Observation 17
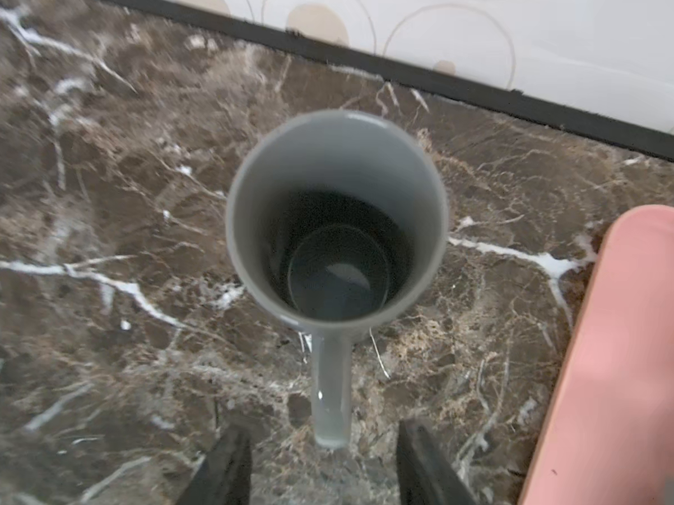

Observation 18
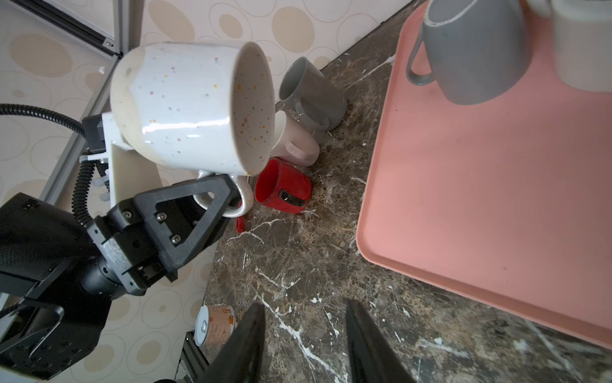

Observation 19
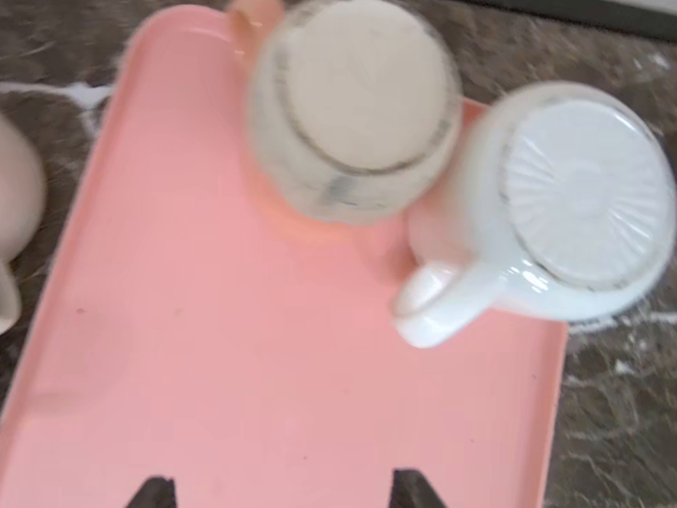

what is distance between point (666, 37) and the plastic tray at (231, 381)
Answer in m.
0.359
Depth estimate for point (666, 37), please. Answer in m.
0.344
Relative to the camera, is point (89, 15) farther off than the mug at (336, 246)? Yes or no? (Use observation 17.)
yes
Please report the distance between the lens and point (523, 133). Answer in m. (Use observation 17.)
0.269
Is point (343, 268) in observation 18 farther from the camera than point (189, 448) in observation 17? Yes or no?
yes
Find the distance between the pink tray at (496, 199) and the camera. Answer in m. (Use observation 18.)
0.206
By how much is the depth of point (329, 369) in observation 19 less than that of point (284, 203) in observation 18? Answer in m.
0.141
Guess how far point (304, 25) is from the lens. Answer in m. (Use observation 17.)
0.312
